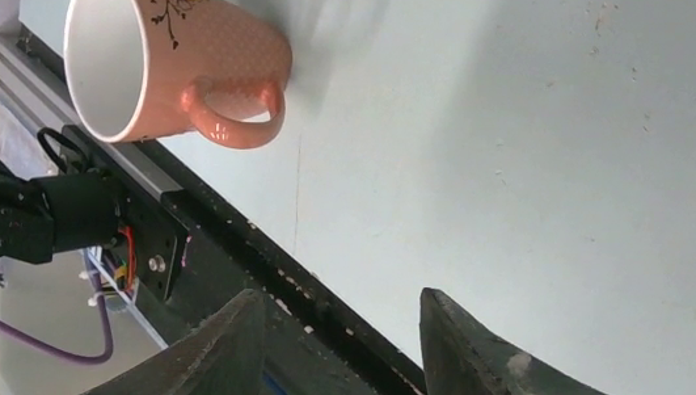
Q1. Guess how far point (506, 277) is from the lens.
(1) 43.4 cm
(2) 15.8 cm
(3) 9.6 cm
(4) 26.2 cm
A1. 4

Q2. Guess how far point (330, 253) is from the lens.
(1) 33.5 cm
(2) 6.5 cm
(3) 19.4 cm
(4) 11.2 cm
A2. 1

Q3. Guess how far point (214, 100) is from the lens.
(1) 135.2 cm
(2) 13.4 cm
(3) 62.5 cm
(4) 28.9 cm
A3. 4

Q4. Guess how far point (125, 294) is from the lens.
(1) 84.9 cm
(2) 50.2 cm
A4. 2

Q5. Guess how far point (368, 353) is from the lens.
(1) 69.4 cm
(2) 33.0 cm
A5. 2

Q6. Guess how far point (573, 227) is from the lens.
(1) 97.0 cm
(2) 23.9 cm
(3) 195.5 cm
(4) 48.1 cm
A6. 2

